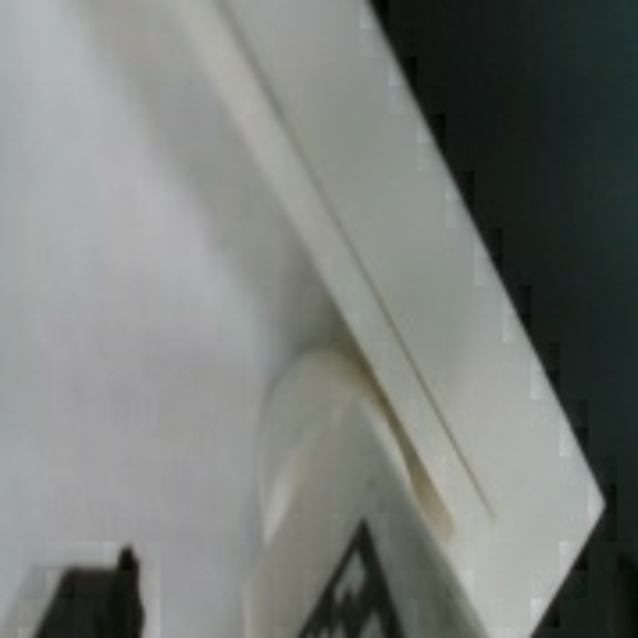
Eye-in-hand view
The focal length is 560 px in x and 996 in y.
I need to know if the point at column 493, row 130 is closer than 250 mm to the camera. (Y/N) Y
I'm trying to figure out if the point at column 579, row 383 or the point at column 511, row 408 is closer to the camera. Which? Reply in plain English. Between the point at column 579, row 383 and the point at column 511, row 408, the one more in the foreground is the point at column 511, row 408.
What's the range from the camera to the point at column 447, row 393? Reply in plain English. Relative to the camera, the point at column 447, row 393 sits at a depth of 122 mm.
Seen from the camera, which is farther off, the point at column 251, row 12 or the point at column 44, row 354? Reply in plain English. Between the point at column 44, row 354 and the point at column 251, row 12, the one that lies farther from the camera is the point at column 44, row 354.
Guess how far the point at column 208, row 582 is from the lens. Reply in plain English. The picture puts the point at column 208, row 582 at a depth of 148 mm.
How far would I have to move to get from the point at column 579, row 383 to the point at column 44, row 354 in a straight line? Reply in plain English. Going straight from the point at column 579, row 383 to the point at column 44, row 354 covers 141 mm.
